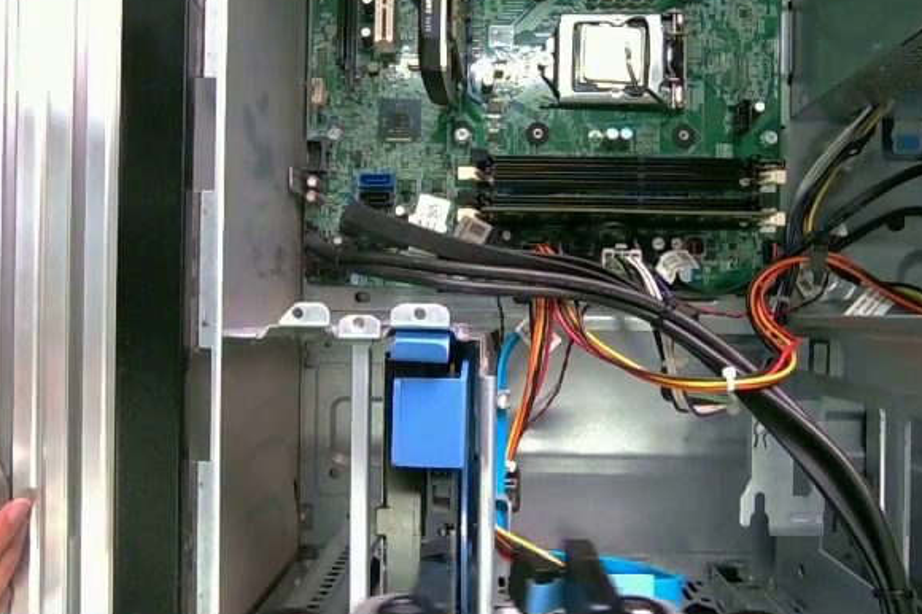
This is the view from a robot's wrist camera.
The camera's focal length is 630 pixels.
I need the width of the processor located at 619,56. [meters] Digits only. 0.035
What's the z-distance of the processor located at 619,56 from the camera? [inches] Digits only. 12.5
